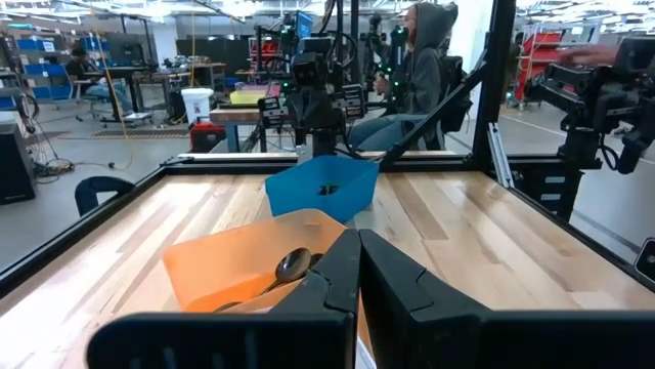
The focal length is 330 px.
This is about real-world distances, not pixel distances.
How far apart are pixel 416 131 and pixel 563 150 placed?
15.06 inches

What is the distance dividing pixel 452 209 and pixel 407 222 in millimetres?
104

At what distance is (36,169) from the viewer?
3.439 metres

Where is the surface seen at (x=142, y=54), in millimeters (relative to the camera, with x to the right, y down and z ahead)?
(-2746, -1942, 4828)

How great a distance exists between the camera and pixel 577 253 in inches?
17.45

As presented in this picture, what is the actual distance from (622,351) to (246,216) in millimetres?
555

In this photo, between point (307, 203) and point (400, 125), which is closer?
point (307, 203)

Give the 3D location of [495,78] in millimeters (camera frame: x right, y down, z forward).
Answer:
(350, -229, 693)

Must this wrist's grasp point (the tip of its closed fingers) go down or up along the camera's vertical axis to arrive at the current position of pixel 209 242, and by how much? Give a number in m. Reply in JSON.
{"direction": "down", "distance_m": 0.043}

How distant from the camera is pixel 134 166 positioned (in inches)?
135.72

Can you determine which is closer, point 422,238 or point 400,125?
point 422,238

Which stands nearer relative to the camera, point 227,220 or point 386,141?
point 227,220

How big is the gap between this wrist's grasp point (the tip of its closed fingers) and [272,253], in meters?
0.313

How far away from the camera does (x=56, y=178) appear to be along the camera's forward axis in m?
3.371

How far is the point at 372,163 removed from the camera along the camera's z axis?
1.908ft

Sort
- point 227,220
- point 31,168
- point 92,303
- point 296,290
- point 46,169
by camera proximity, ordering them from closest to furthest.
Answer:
1. point 296,290
2. point 92,303
3. point 227,220
4. point 31,168
5. point 46,169

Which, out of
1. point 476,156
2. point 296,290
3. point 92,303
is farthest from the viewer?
point 476,156

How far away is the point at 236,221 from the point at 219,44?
5.078 m

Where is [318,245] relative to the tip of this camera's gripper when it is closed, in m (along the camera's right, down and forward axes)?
(-0.023, 0.052, 0.297)

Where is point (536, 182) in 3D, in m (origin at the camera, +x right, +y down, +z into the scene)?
(0.485, -0.010, 0.770)

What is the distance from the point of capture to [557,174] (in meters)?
0.766

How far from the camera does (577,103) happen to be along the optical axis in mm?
740

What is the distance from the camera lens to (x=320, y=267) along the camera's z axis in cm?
7.7

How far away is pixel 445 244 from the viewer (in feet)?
1.546

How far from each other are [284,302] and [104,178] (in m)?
0.678

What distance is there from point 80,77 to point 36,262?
19.114ft

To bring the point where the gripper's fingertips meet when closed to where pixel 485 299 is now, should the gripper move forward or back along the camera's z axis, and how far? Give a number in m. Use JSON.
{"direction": "forward", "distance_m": 0.252}
